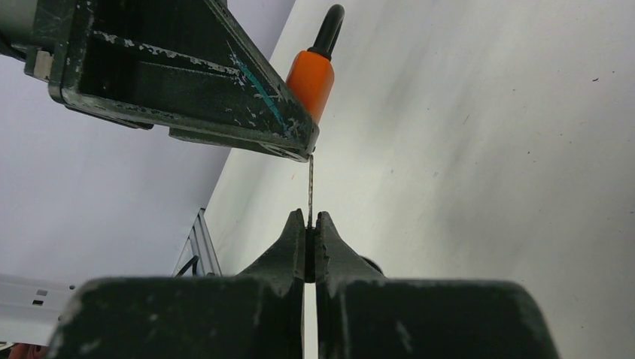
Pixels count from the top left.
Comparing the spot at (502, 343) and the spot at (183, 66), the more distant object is the spot at (183, 66).
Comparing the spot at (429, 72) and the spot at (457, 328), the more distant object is the spot at (429, 72).
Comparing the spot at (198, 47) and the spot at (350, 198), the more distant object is the spot at (350, 198).
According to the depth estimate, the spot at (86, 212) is 62.1 cm from the camera.
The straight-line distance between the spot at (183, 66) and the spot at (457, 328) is 12.2 cm.
